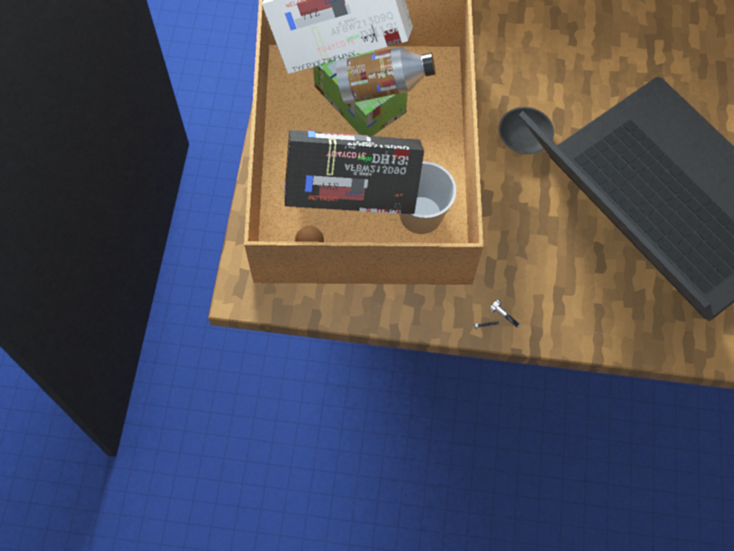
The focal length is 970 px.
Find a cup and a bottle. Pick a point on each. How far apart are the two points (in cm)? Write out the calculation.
Cup: pixel (430, 199), depth ≈ 137.2 cm
Bottle: pixel (382, 73), depth ≈ 129.6 cm
Difference in the image plane ≈ 17.7 cm
Depth difference = 137.2 − 129.6 = 7.6 cm
Straight-line distance = √(difference in the image plane² + depth difference²) = √(17.7² + 7.6²) = 19.3 cm
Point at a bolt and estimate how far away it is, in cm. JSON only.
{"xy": [504, 313], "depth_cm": 129.6}
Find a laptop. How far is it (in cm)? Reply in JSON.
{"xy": [661, 187], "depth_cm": 137.7}
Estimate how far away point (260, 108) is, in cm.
135.4
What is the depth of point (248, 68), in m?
2.590
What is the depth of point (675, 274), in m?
1.129
